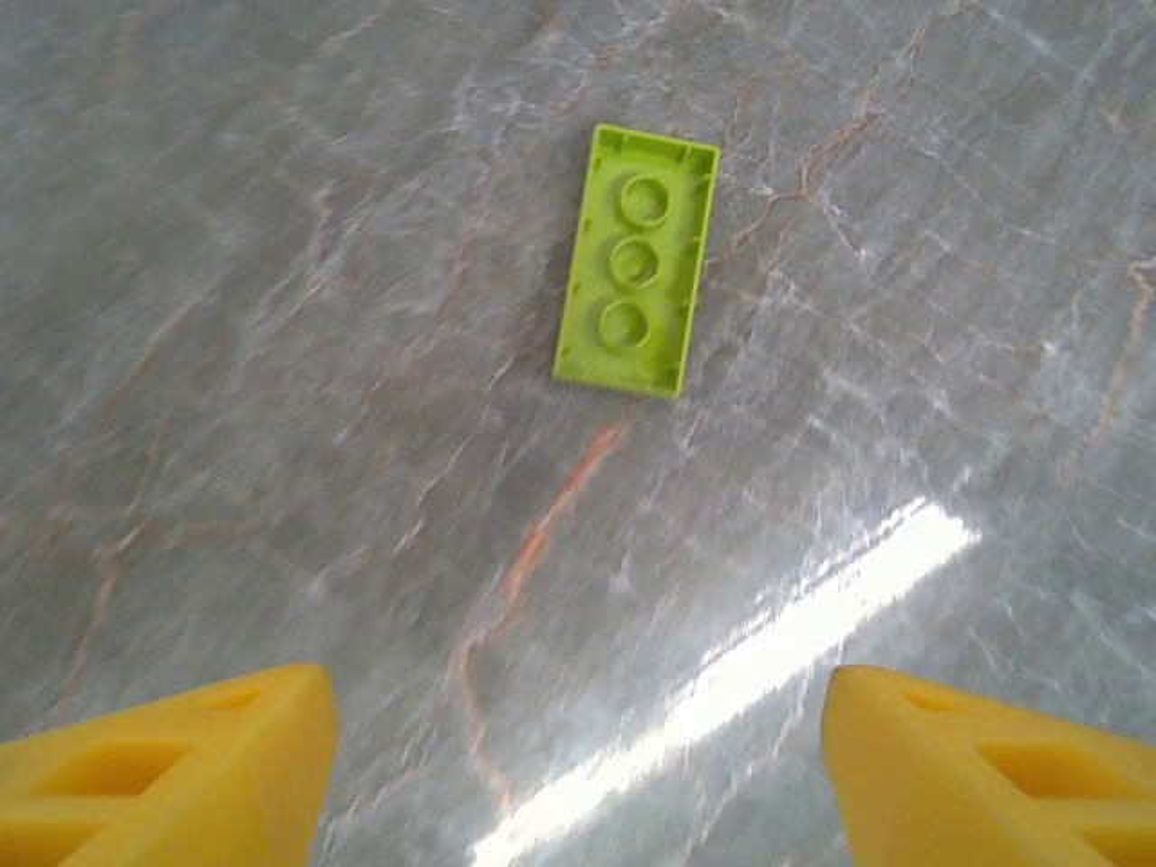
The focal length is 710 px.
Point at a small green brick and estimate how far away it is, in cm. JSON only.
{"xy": [640, 244], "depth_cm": 17.7}
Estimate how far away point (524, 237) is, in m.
0.19
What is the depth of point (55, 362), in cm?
17.8
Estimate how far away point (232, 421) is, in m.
0.18
